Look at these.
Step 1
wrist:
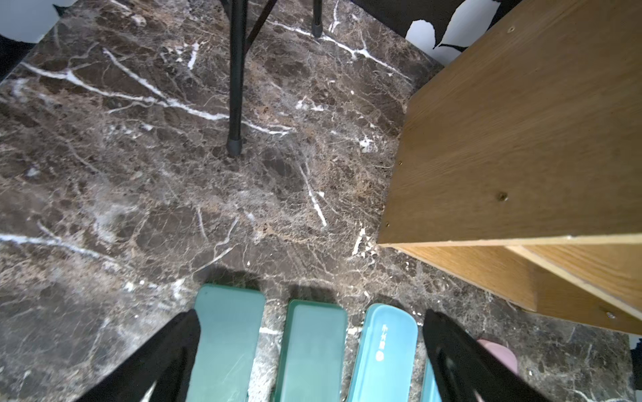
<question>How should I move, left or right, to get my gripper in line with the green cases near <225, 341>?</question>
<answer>left</answer>
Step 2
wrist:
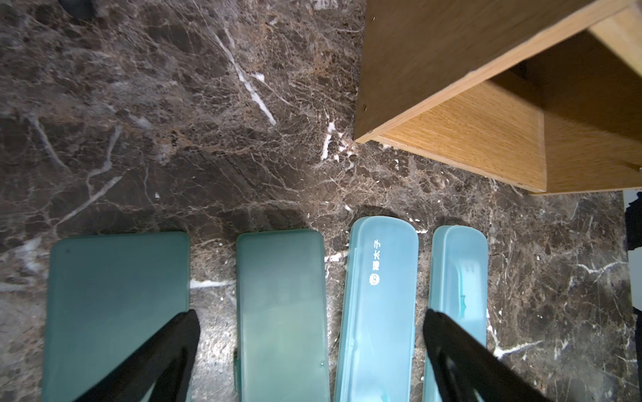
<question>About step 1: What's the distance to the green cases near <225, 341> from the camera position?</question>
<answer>approx. 22.1 centimeters</answer>
